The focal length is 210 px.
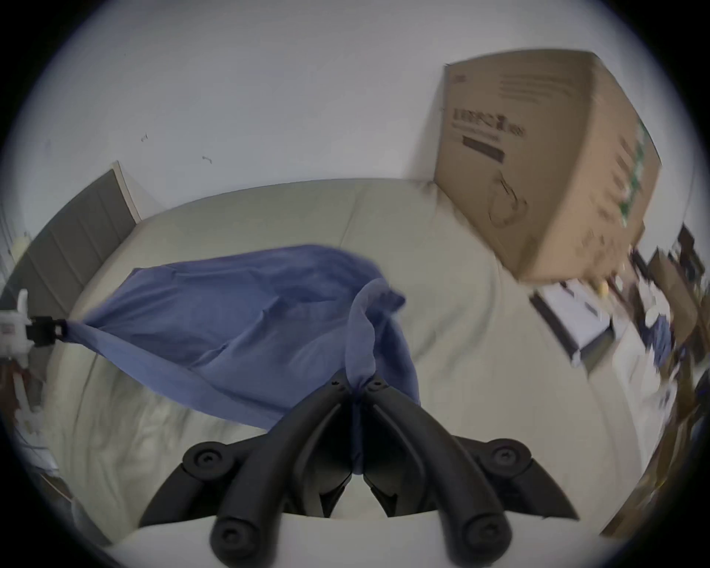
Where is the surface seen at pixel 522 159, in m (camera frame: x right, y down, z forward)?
(0.338, -0.250, 0.284)

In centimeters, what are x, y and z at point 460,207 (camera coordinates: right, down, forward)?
(32.9, -23.9, 57.2)

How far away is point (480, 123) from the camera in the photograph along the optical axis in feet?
1.247

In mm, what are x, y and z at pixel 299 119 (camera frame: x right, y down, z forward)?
(-197, -589, 587)

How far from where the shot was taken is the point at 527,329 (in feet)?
0.891

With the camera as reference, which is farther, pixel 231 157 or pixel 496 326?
pixel 231 157

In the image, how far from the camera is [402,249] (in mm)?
419

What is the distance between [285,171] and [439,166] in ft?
1.962

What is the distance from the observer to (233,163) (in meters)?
0.668

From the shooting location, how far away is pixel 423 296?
1.072ft

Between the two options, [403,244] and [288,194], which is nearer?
[403,244]

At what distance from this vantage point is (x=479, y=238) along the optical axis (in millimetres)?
466

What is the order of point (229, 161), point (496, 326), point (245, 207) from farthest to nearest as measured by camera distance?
point (229, 161) > point (245, 207) > point (496, 326)

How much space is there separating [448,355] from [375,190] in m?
0.587

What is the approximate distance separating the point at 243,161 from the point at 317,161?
0.303 meters

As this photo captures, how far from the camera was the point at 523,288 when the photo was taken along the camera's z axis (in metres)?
0.342

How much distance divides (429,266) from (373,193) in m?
0.376

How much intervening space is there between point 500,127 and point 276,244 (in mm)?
586

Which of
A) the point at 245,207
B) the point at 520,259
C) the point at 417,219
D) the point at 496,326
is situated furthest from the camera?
the point at 245,207

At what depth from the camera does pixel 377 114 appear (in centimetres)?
59.1

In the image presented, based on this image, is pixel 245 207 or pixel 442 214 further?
pixel 245 207

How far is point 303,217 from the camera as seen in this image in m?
0.521

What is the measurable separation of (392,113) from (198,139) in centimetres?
76.7
